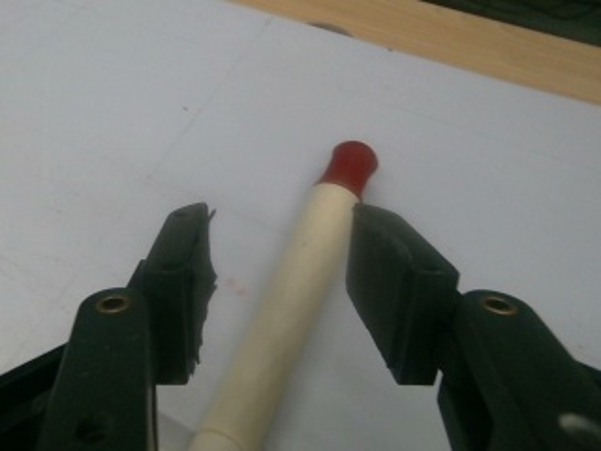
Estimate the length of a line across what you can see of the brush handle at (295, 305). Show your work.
Actual size ~ 2.1 cm
Opposite edges: (265, 291), (316, 315)
Apparent size = sqrt((316 - 265)**2 + (315 - 291)**2) = 56 px
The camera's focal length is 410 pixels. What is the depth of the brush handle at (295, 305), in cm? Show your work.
Depth = focal length * actual size / apparent size = 410 * 2.1 / 56 = 15.4 cm
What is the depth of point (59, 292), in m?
0.170
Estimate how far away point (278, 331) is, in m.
0.144
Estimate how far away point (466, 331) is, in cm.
6.6
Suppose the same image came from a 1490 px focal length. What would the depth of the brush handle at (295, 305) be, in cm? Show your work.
Depth = focal length * actual size / apparent size = 1490 * 2.1 / 56 = 55.9 cm
